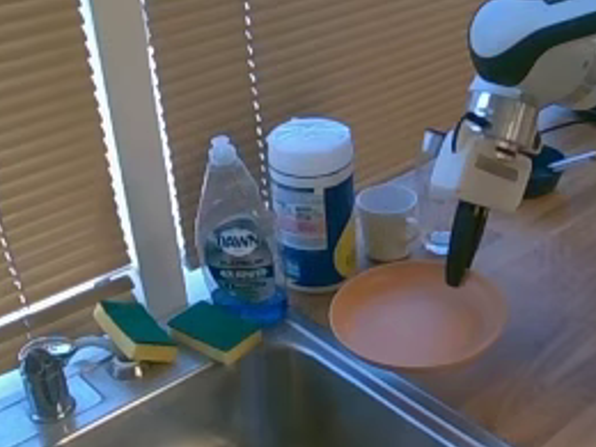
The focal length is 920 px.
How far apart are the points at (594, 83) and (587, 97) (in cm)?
1.9
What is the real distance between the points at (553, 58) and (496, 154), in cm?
16.5
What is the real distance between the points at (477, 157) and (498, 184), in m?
0.075
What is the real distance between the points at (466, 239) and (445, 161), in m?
0.116
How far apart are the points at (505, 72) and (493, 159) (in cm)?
16.0
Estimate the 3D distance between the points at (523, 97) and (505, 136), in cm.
4.9
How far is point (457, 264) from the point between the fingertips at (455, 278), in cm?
2.1
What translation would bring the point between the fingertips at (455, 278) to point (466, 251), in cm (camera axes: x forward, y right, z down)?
-1.9, 1.2, -3.3
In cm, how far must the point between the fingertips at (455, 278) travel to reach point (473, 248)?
4.2
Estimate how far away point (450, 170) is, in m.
1.008
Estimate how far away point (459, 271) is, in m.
1.094
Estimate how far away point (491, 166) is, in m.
1.075
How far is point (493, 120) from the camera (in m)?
1.051
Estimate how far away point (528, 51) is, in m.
0.914
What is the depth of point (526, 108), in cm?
105.7
